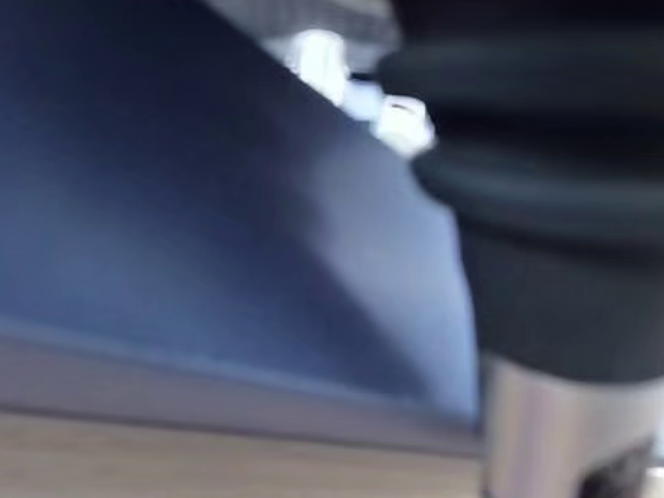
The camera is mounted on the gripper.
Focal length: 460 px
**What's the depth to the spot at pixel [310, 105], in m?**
0.092 m

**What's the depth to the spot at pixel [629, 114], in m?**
0.045 m

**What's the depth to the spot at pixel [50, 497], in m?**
0.086 m

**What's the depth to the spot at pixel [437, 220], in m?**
0.108 m

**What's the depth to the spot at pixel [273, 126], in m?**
0.081 m

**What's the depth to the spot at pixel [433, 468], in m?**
0.094 m

